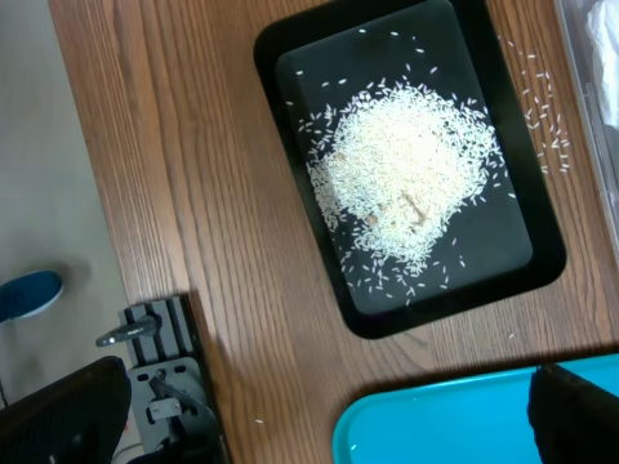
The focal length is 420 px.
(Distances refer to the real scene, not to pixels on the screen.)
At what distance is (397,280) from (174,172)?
0.743 ft

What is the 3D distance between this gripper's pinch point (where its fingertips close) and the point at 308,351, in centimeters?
30.1

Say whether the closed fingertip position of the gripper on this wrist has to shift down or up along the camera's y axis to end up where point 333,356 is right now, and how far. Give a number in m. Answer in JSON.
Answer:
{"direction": "down", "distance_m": 0.080}

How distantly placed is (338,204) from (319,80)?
0.364 ft

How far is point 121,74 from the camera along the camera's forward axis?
39.4 centimetres

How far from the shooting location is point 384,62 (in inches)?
14.31

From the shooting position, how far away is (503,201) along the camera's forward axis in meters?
0.358

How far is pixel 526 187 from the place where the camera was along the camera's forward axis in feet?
1.162

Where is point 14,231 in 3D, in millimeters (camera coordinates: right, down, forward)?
(-917, -2, 1343)

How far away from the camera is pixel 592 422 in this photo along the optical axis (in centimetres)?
7.1

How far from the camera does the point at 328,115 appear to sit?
1.219 feet

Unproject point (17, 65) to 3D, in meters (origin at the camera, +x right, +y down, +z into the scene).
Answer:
(-0.887, -0.508, 1.311)

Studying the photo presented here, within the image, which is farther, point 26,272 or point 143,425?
point 26,272

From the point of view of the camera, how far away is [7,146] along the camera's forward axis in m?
1.330

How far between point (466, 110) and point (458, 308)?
17.5cm

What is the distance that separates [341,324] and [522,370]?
0.547 ft

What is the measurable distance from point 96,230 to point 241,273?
1.086 metres

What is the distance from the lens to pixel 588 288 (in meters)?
0.355

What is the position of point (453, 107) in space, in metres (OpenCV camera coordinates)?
(0.125, -0.108, 0.358)

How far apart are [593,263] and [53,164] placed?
1426 millimetres

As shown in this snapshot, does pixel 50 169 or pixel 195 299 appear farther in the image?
pixel 50 169

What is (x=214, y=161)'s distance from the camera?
0.388m

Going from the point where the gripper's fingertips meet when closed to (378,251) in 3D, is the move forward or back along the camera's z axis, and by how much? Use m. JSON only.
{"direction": "forward", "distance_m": 0.277}

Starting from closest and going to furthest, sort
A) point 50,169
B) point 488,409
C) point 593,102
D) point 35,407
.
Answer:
point 35,407 < point 593,102 < point 488,409 < point 50,169

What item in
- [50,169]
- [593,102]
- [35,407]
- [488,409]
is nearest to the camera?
[35,407]

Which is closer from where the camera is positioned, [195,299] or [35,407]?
[35,407]

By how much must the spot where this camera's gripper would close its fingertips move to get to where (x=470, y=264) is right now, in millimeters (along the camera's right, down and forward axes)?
(139, -5, 270)
